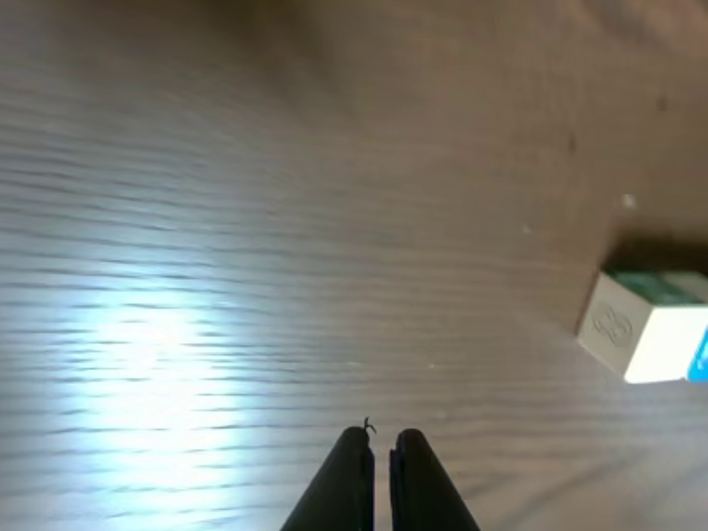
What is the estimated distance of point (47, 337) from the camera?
0.150 meters

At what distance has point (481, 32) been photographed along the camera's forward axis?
6.09 inches

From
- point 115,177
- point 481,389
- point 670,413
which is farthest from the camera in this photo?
point 670,413

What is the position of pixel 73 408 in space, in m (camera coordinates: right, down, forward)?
(-0.078, 0.040, 0.161)

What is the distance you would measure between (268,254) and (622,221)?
5.15 inches

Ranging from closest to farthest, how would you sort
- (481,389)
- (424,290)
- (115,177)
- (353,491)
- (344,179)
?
(353,491) → (115,177) → (344,179) → (424,290) → (481,389)

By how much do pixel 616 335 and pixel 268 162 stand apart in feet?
0.455

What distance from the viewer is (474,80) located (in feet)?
0.525

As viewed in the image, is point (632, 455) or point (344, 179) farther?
point (632, 455)

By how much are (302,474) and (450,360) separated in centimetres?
6.6

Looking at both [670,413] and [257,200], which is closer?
[257,200]

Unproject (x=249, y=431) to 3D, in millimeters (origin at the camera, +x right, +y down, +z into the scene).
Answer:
(-34, 54, 185)

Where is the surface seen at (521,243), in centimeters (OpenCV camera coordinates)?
(5.8, -0.7, 19.1)

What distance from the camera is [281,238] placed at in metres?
0.161

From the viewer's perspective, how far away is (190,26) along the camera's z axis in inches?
5.15

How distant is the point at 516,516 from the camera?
10.15 inches

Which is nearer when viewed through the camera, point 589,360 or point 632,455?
point 589,360

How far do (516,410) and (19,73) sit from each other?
0.199m

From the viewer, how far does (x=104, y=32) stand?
12.6cm

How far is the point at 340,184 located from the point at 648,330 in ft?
0.384

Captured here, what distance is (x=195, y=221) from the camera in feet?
0.493

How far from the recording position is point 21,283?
143 mm
